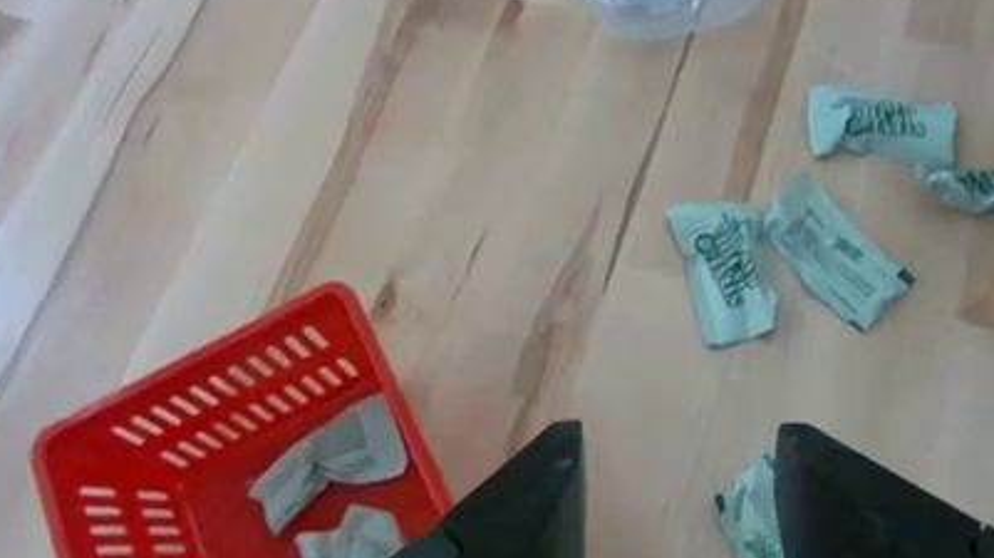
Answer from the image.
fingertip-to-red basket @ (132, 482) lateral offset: left 178 mm
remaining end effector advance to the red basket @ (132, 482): 146 mm
